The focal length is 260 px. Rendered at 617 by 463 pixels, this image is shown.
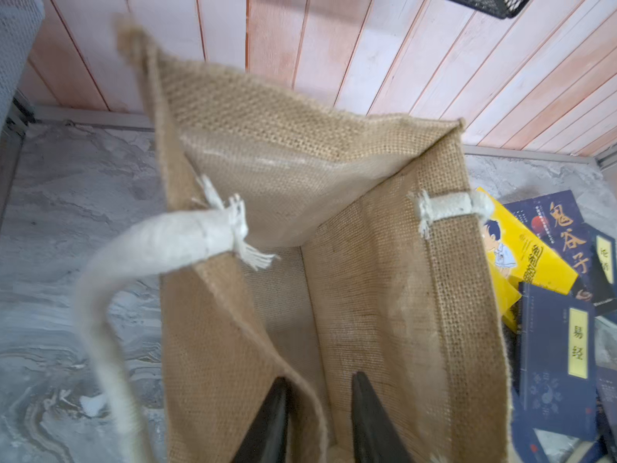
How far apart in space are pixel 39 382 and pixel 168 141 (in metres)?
0.310

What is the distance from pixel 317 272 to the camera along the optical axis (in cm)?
26.1

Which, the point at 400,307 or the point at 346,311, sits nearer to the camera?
the point at 400,307

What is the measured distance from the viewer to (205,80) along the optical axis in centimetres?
8.5

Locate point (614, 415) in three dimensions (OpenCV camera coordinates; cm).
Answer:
(43.9, 24.5, 34.2)

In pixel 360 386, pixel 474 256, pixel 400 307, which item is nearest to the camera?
pixel 360 386

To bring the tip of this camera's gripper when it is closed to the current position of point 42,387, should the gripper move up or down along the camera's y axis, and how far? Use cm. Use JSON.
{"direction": "down", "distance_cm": 8.4}

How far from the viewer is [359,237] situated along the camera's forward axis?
7.66 inches

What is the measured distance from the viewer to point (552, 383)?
1.132ft

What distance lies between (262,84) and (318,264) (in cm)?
18.5

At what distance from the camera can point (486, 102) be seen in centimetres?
44.2

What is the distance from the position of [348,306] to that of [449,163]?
0.427ft

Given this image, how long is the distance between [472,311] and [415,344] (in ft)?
0.127

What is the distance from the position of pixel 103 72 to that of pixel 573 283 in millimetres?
709

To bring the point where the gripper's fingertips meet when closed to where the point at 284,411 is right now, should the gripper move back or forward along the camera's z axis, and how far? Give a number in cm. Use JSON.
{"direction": "back", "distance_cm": 1.8}

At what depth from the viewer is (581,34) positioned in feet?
1.164

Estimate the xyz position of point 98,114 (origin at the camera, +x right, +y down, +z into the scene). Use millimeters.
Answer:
(-279, -146, 363)

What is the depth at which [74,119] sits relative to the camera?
353 mm

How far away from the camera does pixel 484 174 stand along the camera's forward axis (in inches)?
18.97

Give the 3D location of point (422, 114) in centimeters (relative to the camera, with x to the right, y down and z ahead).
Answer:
(19.9, -19.0, 44.4)

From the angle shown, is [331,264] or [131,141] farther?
[131,141]

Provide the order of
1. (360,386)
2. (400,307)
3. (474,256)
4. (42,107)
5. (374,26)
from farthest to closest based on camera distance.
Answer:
1. (42,107)
2. (374,26)
3. (400,307)
4. (474,256)
5. (360,386)

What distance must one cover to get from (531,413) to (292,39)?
545mm

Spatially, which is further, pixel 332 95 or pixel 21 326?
pixel 332 95

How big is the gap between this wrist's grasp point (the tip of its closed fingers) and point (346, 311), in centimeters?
12.8

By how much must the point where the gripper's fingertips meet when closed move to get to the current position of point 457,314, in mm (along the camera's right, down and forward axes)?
(73, -11, 37)

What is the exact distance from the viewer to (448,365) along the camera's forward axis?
0.133 meters
